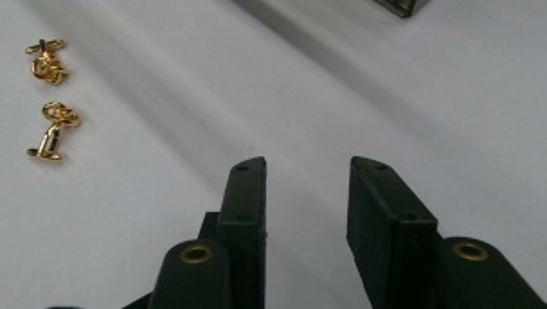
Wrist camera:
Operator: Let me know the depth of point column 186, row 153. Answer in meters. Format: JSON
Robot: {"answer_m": 0.166}
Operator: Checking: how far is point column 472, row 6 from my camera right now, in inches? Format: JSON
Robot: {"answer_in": 7.3}
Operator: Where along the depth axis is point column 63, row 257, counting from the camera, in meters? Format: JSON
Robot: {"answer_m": 0.152}
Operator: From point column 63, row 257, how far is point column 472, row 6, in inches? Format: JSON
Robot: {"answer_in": 8.3}
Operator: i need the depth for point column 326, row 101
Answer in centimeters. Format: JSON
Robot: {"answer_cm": 17.1}
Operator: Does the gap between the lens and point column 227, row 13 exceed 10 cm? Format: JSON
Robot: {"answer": true}
